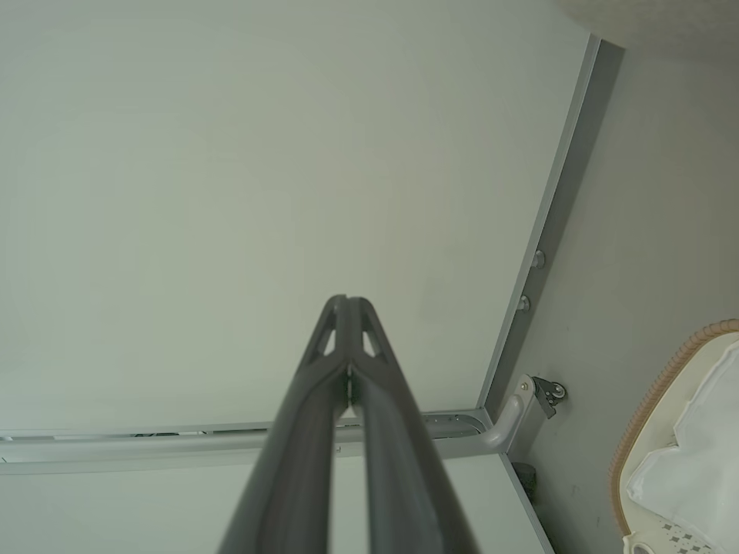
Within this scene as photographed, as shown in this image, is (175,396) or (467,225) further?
(175,396)

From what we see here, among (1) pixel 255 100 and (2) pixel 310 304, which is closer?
(1) pixel 255 100

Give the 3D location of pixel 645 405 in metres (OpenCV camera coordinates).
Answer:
(0.287, 0.134, 0.411)

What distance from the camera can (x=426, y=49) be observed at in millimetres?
542

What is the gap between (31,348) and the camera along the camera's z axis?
0.691m

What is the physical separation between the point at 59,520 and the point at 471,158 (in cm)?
98.2

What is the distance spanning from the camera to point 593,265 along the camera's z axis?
68.5cm

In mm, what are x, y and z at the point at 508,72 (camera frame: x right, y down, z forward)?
(207, -306, 575)

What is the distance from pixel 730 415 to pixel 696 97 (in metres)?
0.386

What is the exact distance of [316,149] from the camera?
591 millimetres

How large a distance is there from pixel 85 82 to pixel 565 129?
0.738 meters

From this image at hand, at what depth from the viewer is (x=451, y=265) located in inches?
29.03

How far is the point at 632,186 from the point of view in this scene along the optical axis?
1.973ft

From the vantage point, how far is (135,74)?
498 millimetres

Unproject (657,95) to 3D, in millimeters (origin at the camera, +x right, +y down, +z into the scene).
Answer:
(407, -257, 552)

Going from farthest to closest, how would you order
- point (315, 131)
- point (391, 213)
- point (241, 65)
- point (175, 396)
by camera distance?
point (175, 396) > point (391, 213) > point (315, 131) > point (241, 65)

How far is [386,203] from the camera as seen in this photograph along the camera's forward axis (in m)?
0.654

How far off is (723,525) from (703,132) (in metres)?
0.452

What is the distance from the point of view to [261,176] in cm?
59.8

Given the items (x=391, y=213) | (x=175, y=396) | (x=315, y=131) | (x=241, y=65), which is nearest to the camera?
(x=241, y=65)

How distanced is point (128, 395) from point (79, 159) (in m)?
0.524

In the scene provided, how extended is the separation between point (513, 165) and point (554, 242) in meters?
0.220

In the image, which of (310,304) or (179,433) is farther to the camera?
(179,433)
